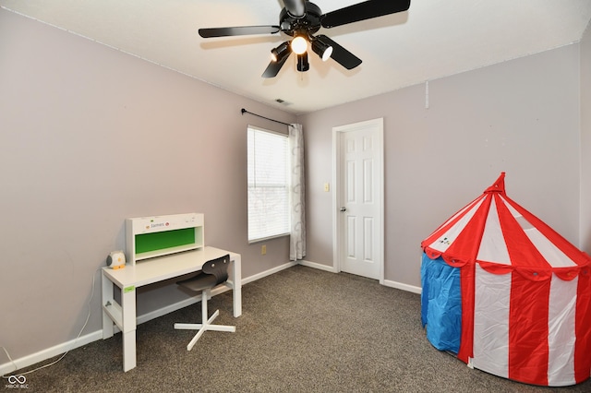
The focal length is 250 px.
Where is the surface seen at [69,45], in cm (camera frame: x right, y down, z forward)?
(-188, -126, 211)

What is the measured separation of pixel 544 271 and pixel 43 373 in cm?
356

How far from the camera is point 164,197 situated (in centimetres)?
271

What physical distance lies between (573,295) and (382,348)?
1337 mm

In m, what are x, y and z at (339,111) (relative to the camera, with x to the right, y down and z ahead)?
(0.67, -1.31, 3.89)

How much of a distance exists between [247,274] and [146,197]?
5.54 feet

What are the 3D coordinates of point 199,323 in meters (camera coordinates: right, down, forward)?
(-0.96, 1.28, 2.55)

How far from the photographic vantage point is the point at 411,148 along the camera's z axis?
3.24m

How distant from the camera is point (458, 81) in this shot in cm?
287

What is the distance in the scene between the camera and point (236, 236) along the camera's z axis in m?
3.42

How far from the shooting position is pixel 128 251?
2402 millimetres

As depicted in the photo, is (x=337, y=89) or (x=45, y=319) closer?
(x=45, y=319)

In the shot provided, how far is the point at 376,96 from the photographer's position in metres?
3.52

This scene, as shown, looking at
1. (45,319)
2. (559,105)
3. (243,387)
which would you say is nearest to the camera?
(243,387)

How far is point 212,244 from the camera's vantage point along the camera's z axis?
3.14 m

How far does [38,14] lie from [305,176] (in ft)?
11.0

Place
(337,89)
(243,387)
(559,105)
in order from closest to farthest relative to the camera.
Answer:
(243,387) < (559,105) < (337,89)

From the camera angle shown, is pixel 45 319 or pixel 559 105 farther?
pixel 559 105

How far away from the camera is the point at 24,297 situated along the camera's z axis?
193cm

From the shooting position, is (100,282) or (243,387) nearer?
(243,387)

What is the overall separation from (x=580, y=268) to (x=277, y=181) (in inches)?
128

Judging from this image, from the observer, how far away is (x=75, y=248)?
215 cm

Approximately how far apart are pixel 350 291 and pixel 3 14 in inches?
160
